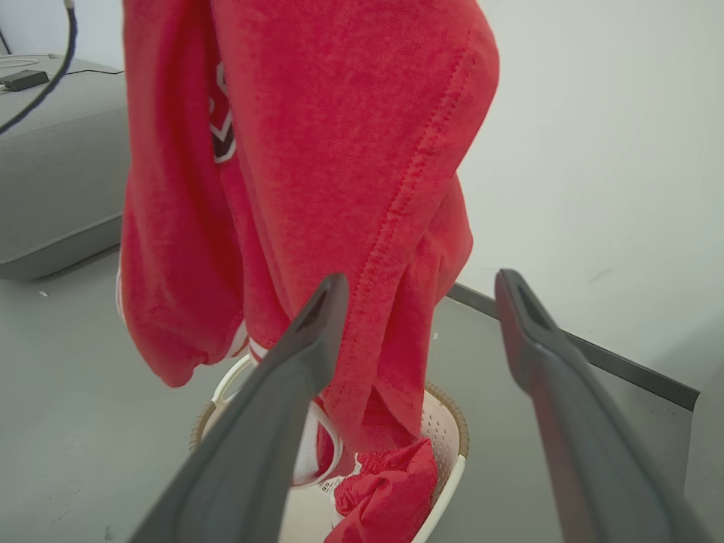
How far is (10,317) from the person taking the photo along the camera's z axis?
872 millimetres

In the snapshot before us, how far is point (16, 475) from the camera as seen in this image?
0.58 metres

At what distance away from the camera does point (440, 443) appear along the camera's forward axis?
0.46 m

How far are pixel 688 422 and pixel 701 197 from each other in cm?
38.5

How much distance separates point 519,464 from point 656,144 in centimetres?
47.9

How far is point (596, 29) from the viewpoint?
40.0 centimetres

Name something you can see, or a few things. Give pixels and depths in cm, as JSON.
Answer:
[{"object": "basket", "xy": [447, 440], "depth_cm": 44.4}]

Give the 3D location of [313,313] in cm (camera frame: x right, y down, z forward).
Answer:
(-1.1, 1.0, 9.3)

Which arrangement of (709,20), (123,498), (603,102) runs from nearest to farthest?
1. (709,20)
2. (603,102)
3. (123,498)

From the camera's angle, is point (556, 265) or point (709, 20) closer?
point (709, 20)

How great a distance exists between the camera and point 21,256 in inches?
33.15

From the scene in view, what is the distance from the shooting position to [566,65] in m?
0.44

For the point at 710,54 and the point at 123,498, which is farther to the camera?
the point at 123,498

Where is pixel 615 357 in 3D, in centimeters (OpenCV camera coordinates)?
(44.5, 15.1, 60.2)

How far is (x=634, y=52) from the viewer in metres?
0.39

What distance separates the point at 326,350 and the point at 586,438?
2.17 inches

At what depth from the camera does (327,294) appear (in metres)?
0.10
